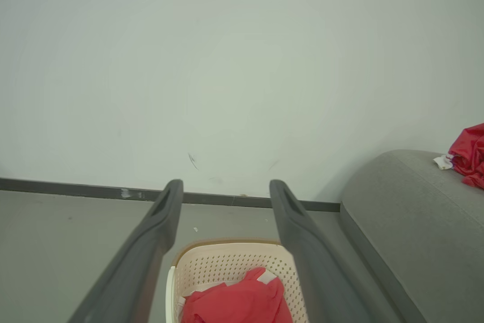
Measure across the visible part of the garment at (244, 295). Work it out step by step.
True size ≈ 20.1 cm
Edges: (190, 295), (283, 295)
Apparent size = 283 - 190 = 93 px
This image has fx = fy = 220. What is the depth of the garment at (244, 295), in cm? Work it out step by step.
Distance from the camera = focal length · true size / apparent size = 220 · 20.1 / 93 = 47.5 cm
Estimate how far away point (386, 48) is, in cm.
52.1
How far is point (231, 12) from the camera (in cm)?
45.3
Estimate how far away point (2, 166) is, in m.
0.591
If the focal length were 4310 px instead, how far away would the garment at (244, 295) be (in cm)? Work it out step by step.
Distance from the camera = focal length · true size / apparent size = 4310 · 20.1 / 93 = 931.5 cm
